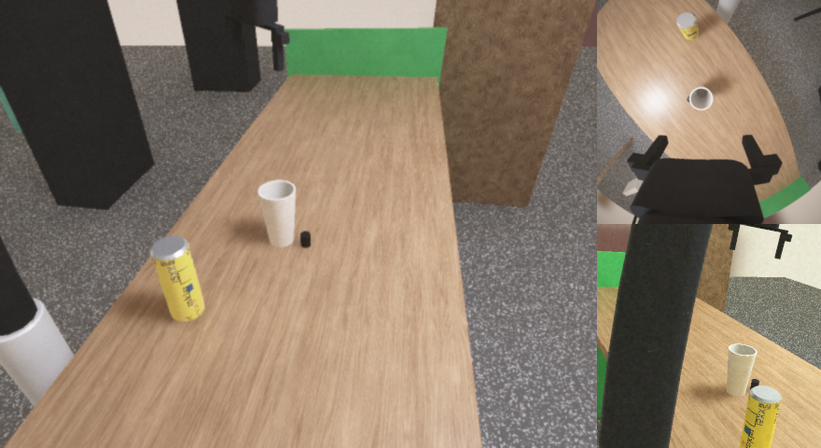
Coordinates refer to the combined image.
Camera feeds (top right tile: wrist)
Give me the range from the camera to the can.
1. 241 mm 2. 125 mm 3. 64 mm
1
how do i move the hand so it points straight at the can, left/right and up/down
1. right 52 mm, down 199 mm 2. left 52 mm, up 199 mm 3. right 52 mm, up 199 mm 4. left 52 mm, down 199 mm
2
